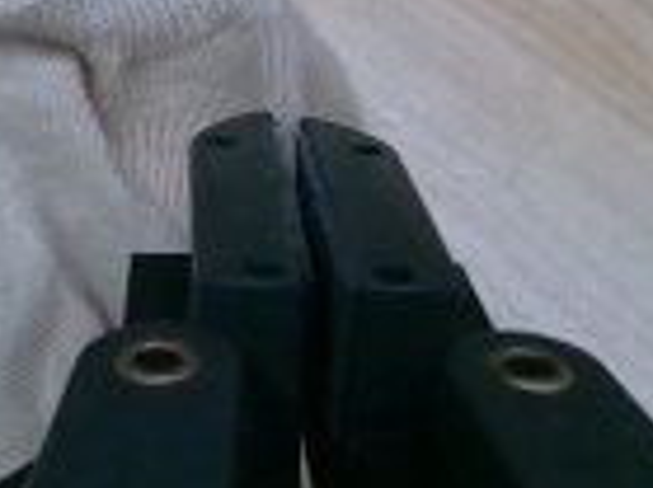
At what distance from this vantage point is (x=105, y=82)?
124 mm

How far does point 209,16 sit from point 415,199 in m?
0.04

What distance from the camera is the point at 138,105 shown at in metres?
0.12

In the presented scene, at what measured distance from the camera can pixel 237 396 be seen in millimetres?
68

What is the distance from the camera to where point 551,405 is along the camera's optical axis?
70mm

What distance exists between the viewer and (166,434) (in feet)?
0.21

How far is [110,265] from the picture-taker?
10.9 cm

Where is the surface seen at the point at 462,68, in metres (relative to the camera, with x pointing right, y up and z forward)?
(0.019, 0.025, 0.148)

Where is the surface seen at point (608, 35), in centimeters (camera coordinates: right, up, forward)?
(4.0, 3.1, 15.2)

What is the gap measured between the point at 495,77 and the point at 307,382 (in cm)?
7.7

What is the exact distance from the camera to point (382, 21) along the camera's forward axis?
0.495 ft

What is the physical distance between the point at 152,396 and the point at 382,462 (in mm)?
21

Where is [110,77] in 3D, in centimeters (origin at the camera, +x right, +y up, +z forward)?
(-2.7, 2.1, 12.4)

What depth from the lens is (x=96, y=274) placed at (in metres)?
0.11

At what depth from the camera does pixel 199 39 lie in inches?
4.86
